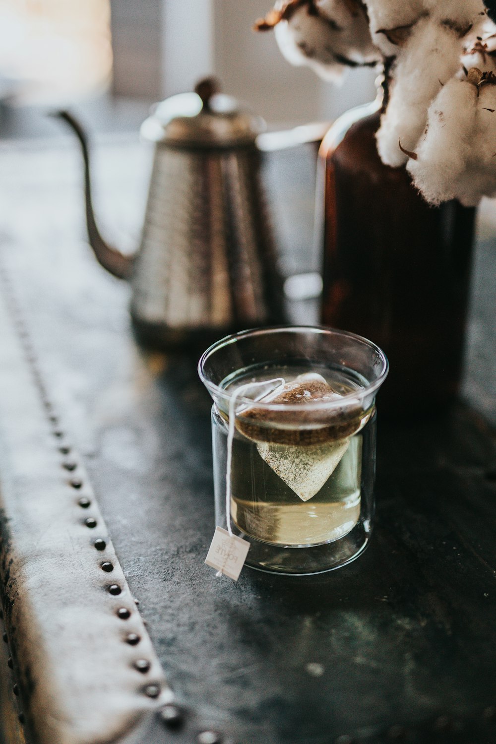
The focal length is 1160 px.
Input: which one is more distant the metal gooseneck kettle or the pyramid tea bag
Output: The metal gooseneck kettle.
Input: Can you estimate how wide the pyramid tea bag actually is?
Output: ~53 mm.
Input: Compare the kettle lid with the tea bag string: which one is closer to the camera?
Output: The tea bag string.
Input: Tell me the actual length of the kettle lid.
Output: ~75 mm.
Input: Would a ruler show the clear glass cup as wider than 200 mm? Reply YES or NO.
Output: NO.
